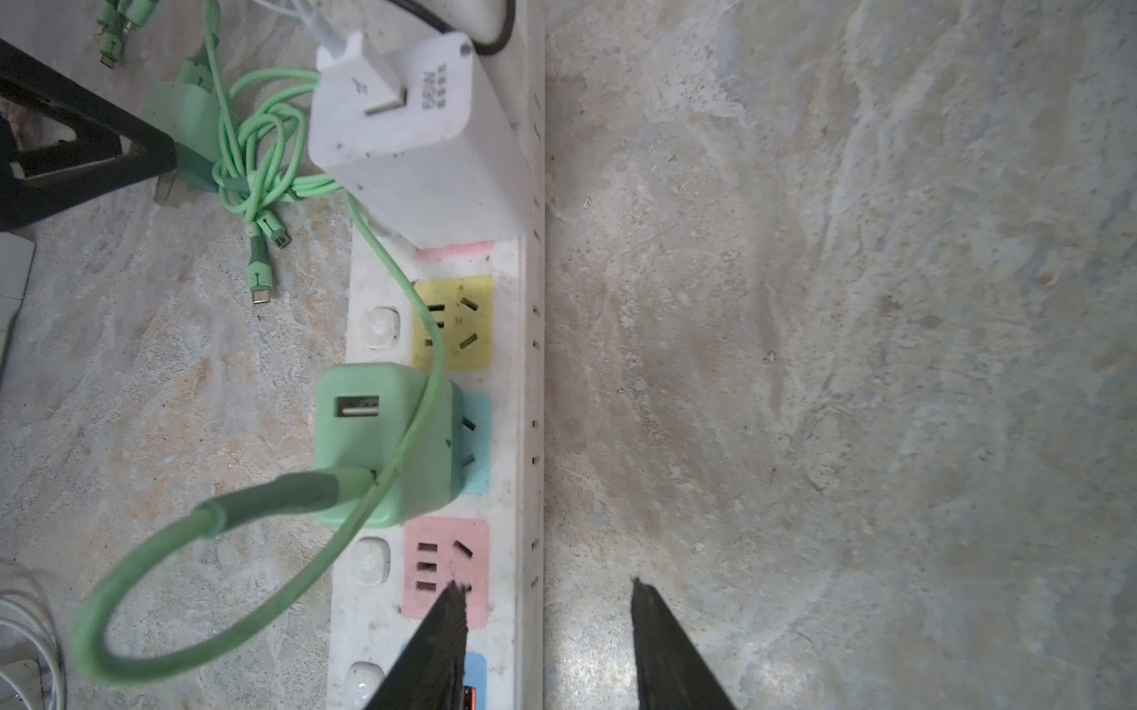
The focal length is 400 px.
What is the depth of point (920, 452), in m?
0.136
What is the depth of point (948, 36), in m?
0.146
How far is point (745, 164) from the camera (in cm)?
16.0
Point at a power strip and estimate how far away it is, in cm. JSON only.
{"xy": [381, 573], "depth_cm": 14.9}
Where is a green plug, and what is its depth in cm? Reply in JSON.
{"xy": [258, 260], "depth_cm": 21.8}
